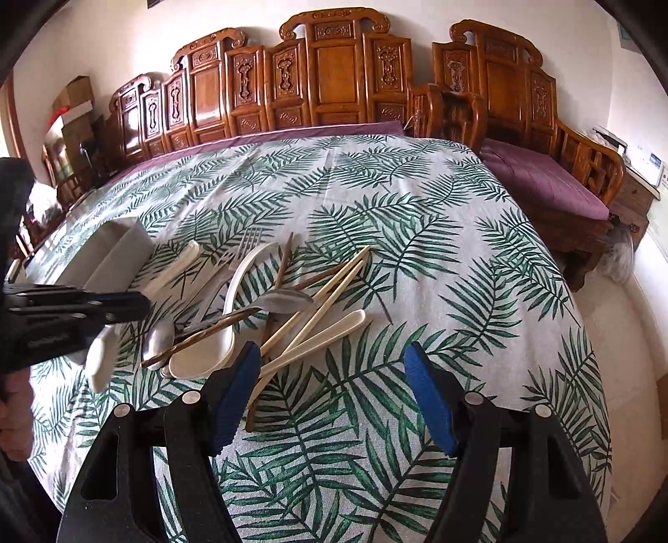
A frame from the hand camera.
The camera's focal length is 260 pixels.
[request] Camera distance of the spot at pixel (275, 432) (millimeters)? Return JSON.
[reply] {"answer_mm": 146}
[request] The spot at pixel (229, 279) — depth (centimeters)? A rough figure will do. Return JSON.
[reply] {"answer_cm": 24}
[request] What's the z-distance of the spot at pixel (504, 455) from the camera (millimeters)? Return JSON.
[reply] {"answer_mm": 113}
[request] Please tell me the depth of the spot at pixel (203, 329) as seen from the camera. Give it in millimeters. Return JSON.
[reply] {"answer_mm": 195}
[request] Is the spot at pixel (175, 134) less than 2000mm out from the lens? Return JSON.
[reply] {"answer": true}
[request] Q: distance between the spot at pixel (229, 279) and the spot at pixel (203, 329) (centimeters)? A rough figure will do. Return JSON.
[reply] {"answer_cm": 7}
